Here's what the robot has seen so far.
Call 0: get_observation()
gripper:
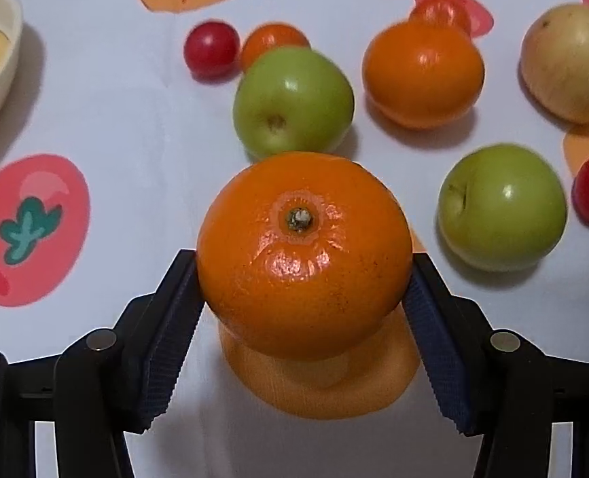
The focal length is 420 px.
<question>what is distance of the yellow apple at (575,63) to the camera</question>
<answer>17.2 cm</answer>
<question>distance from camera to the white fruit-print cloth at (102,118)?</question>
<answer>20.4 cm</answer>
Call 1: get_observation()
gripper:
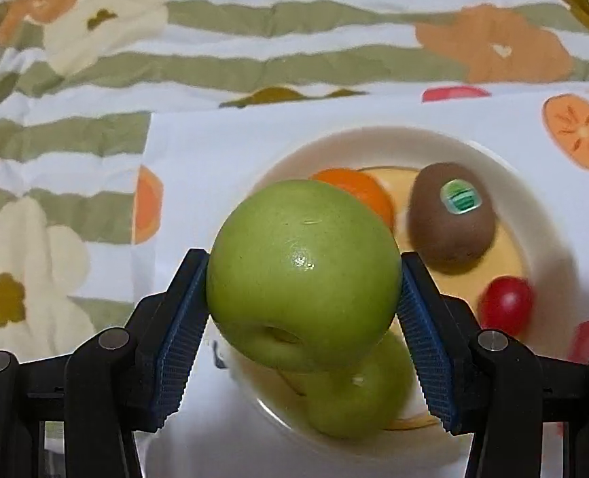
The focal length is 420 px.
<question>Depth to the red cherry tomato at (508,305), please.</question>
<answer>19.4 cm</answer>
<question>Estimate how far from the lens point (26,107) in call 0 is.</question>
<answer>20.7 cm</answer>
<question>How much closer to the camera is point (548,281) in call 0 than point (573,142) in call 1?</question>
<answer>10.4 cm</answer>
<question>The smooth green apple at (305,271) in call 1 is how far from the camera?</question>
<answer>9.1 cm</answer>
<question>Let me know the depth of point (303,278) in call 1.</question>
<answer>9.1 cm</answer>
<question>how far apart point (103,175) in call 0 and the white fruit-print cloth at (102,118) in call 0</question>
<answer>3.8 cm</answer>
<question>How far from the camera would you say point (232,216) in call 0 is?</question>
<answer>10.2 cm</answer>
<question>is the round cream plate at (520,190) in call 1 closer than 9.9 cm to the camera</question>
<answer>no</answer>
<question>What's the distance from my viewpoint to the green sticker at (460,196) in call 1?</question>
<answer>20.8 cm</answer>
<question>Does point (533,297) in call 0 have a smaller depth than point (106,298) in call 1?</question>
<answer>yes</answer>
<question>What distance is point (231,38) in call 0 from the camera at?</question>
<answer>20.1 cm</answer>
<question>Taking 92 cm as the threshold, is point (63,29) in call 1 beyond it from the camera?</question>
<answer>no</answer>
